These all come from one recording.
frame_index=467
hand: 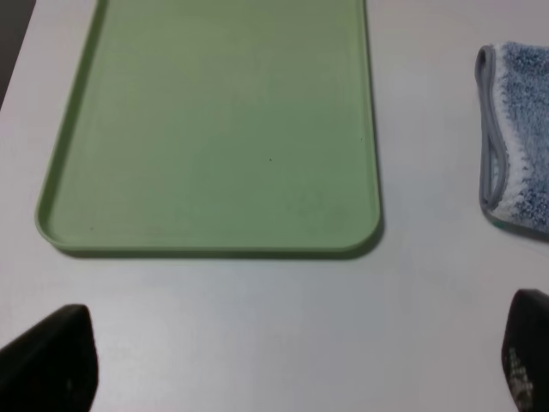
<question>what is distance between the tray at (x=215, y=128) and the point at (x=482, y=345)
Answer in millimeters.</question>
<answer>267 millimetres</answer>
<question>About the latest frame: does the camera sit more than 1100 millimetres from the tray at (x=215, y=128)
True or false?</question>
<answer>false</answer>
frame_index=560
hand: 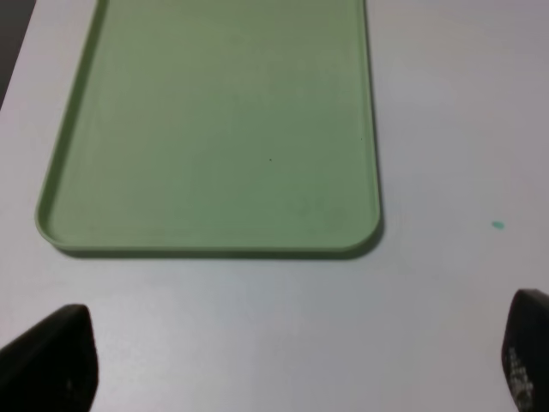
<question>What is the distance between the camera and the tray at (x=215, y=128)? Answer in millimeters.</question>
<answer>451 millimetres</answer>
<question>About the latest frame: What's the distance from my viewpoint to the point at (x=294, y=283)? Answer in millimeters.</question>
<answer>378 millimetres</answer>
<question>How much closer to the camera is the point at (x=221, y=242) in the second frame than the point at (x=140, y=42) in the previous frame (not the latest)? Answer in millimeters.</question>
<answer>114 millimetres</answer>
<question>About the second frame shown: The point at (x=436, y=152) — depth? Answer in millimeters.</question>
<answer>433 millimetres</answer>
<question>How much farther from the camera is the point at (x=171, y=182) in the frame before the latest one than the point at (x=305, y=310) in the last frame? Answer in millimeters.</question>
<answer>57 millimetres</answer>
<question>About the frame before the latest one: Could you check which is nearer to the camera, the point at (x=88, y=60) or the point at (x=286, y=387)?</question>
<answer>the point at (x=286, y=387)</answer>
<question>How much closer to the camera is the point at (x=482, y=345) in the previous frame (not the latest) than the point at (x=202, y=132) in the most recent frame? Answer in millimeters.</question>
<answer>99 millimetres</answer>
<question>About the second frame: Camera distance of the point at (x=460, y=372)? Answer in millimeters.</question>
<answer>342 millimetres</answer>
